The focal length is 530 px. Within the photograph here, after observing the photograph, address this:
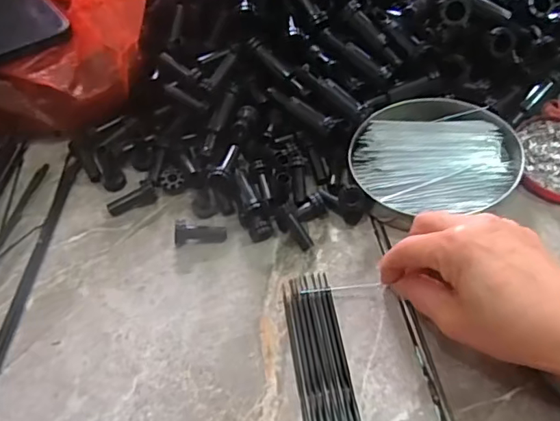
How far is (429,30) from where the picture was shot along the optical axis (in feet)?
1.43

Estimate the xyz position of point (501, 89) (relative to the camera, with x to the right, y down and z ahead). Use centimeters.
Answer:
(18.9, -10.3, 45.0)

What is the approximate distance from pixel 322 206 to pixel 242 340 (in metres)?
0.11

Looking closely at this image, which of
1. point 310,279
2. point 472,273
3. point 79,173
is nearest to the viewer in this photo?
point 472,273

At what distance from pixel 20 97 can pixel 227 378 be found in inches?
10.45

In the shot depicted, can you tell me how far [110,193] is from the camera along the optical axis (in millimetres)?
415

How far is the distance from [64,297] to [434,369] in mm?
255

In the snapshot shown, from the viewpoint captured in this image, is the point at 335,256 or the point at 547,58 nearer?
the point at 335,256

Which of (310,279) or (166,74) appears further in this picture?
(166,74)

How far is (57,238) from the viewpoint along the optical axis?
39.0 centimetres

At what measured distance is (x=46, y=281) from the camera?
1.215 ft

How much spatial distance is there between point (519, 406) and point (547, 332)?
8.8cm

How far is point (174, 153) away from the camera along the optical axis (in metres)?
0.42

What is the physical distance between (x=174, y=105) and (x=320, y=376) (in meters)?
0.24

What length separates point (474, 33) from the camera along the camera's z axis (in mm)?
479

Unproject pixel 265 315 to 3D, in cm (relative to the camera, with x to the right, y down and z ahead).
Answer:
(-1.0, 7.2, 36.2)

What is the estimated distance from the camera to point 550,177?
0.42 metres

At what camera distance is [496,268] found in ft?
0.95

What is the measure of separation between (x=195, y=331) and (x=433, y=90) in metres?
0.27

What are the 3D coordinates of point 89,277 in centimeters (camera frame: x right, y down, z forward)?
(-13.5, 4.7, 37.4)

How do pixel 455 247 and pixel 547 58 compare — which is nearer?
pixel 455 247

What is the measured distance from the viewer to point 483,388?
34.0 cm

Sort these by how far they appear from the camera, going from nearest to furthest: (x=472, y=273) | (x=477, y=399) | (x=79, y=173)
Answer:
(x=472, y=273) → (x=477, y=399) → (x=79, y=173)
